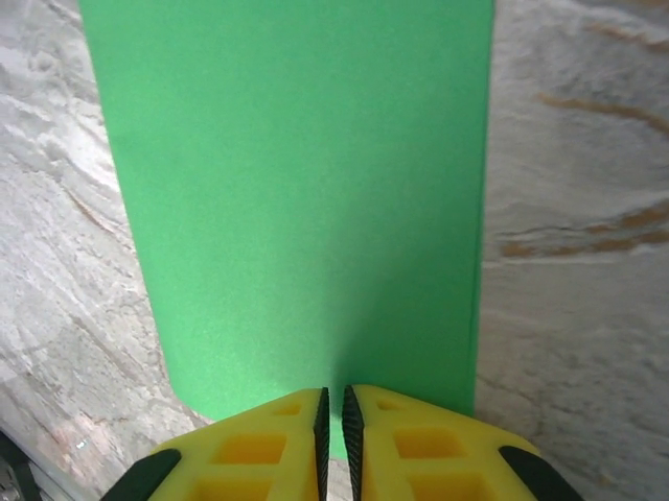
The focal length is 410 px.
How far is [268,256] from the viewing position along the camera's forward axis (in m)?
0.092

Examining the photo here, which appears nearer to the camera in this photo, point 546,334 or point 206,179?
point 546,334

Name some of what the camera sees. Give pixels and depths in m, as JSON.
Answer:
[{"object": "paper", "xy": [303, 188], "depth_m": 0.081}]

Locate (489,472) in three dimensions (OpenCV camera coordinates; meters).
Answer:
(0.022, 0.031, 0.057)

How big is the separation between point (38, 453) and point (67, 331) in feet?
0.542

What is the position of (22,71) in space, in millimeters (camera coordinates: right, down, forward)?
(-96, -55, 124)

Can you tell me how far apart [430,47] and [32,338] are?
22.7cm

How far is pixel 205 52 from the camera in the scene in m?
0.083

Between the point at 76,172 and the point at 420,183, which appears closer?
the point at 420,183

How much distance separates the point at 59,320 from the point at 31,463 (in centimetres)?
20.0

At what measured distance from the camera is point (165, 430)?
0.498 feet

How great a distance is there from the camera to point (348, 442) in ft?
0.279

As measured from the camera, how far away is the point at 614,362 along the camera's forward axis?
6.1 cm

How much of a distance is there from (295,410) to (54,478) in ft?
0.952

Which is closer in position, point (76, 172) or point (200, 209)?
point (200, 209)

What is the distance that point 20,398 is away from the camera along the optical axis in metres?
0.248

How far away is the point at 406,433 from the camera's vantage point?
7.0cm

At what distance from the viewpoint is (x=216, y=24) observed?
79 mm
